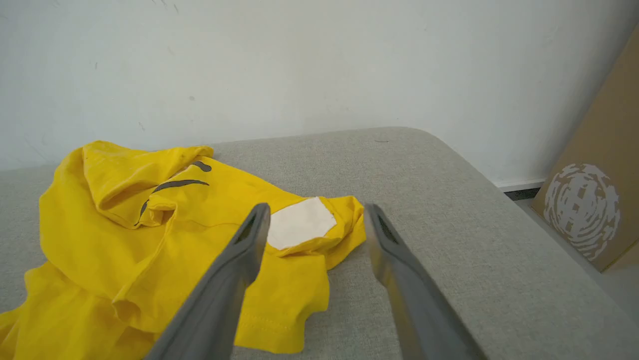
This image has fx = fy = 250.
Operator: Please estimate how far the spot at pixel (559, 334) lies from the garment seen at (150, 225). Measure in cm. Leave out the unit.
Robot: 33.4
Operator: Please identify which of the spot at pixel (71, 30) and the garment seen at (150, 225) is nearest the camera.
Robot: garment seen at (150, 225)
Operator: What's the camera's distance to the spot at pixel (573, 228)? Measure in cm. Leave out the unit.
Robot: 57.6
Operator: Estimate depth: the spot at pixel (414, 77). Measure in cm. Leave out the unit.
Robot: 50.5
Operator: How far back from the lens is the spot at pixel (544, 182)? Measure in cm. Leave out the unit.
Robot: 64.9
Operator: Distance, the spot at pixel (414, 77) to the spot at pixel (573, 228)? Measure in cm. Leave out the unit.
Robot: 54.7
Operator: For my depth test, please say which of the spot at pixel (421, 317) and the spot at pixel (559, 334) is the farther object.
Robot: spot at pixel (559, 334)
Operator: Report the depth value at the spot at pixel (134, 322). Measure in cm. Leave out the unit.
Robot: 13.7
